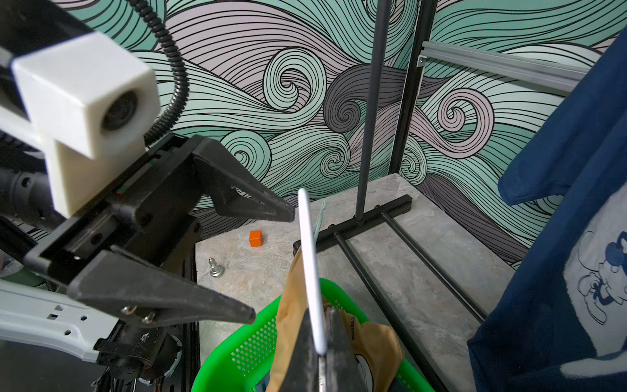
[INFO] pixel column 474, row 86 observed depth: 0.540 metres
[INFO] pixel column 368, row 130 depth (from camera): 0.455 metres
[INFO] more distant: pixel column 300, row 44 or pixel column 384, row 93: pixel column 384, row 93
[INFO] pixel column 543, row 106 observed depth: 0.432 metres
